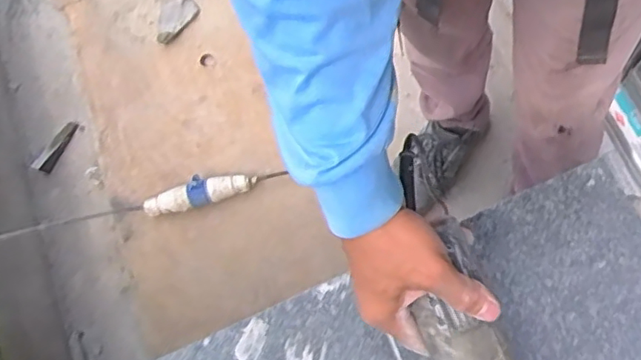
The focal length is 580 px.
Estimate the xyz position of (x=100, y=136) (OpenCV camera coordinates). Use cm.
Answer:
(-47.1, -9.8, 134.2)

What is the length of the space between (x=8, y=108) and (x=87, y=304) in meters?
0.479

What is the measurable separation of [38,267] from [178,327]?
0.309m

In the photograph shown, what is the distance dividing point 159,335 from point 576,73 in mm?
888

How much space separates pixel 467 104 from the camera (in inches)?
36.66

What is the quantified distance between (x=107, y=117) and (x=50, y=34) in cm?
27.7

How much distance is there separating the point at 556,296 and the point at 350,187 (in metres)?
0.248

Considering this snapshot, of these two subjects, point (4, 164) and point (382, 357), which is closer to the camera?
point (382, 357)

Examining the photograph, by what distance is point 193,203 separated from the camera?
121.0 cm

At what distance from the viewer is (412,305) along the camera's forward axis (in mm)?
423

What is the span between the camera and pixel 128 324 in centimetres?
123.6

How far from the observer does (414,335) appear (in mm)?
428

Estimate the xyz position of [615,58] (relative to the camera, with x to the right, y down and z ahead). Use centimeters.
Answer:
(32.1, -13.2, 58.8)

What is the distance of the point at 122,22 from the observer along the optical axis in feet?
4.526

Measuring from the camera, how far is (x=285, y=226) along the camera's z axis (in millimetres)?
1170

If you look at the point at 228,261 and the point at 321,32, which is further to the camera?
the point at 228,261

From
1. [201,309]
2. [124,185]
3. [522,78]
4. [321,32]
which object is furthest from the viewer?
[124,185]

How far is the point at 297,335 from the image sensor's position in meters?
0.529

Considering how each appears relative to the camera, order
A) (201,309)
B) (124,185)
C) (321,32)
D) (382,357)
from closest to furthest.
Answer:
(321,32) → (382,357) → (201,309) → (124,185)

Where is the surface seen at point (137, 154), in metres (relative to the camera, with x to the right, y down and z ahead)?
(-0.381, -0.058, 1.297)

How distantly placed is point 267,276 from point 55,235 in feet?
1.525

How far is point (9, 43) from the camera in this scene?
1424 millimetres

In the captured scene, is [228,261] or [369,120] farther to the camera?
[228,261]
